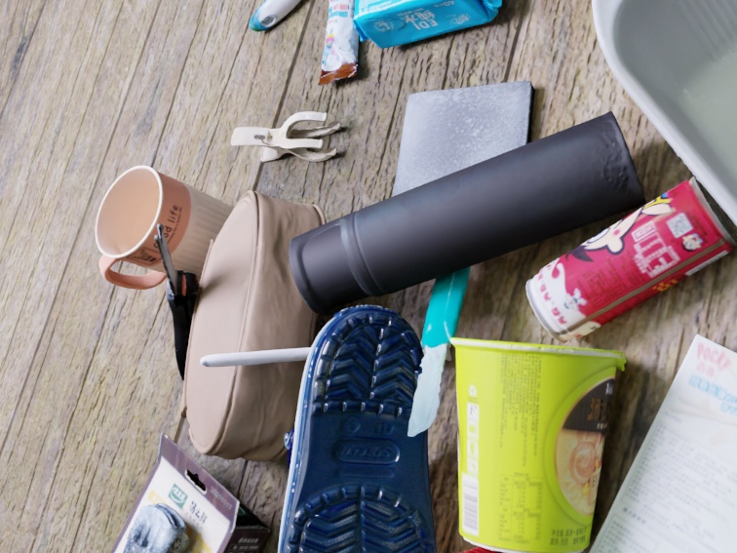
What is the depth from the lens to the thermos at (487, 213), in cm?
63.1
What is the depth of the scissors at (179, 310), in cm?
71.1
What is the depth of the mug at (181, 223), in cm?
80.5
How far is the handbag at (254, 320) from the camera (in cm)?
71.3
